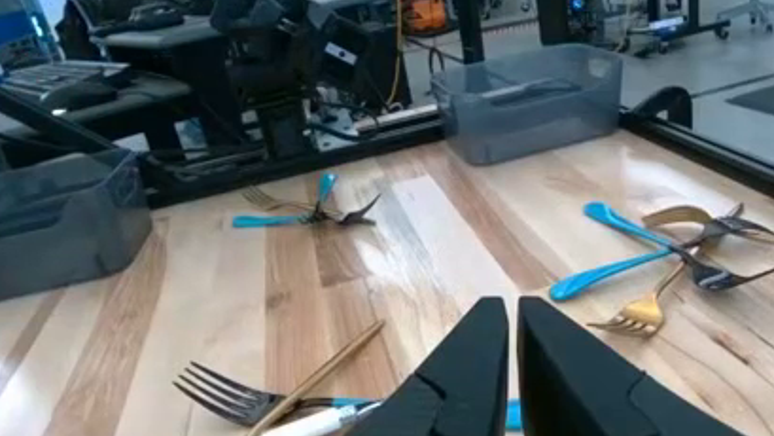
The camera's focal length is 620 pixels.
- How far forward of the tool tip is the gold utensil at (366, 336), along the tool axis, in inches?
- 9.9in
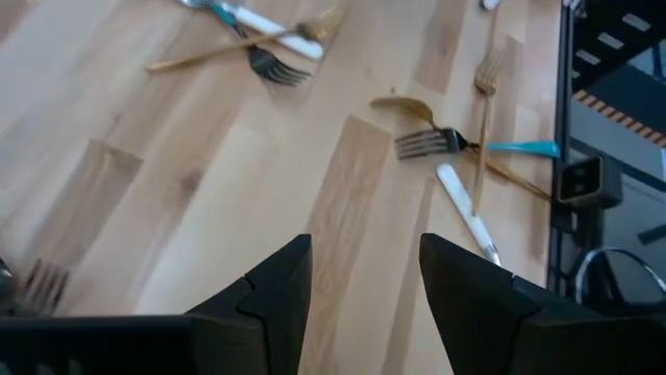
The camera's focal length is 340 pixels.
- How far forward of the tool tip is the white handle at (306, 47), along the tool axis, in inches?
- 9.9in
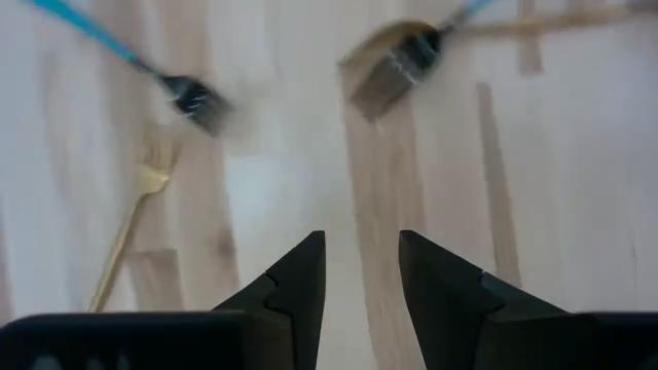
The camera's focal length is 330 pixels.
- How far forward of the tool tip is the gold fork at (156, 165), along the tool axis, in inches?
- 5.2in
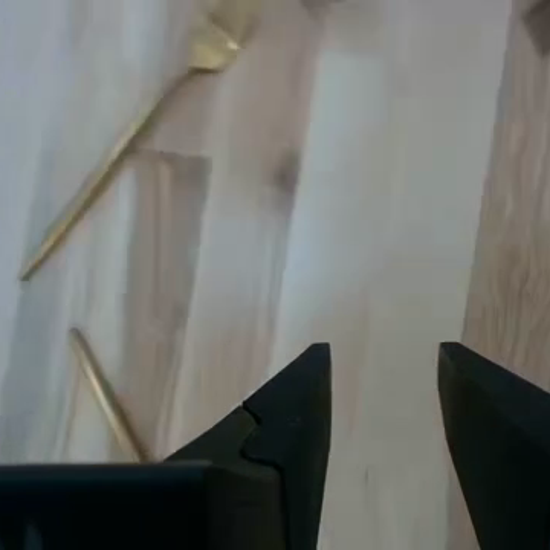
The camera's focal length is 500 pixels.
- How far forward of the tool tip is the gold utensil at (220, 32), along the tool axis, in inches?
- 6.8in
